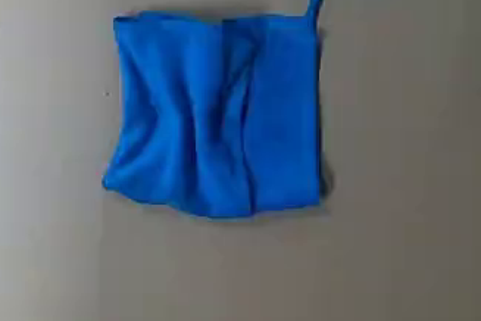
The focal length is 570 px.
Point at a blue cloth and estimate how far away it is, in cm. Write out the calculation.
Pixel: (219, 136)
Opposite edges: (123, 81), (317, 84)
Size in the image = √((317 − 123)² + (84 − 81)²) = 194 px
Actual size ≈ 14.1 cm
Distance from the camera = focal length × actual size ÷ size in the image = 570 × 14.1 ÷ 194 = 41.4 cm
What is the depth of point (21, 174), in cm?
44.6
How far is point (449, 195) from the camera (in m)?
0.435
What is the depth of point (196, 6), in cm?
41.2
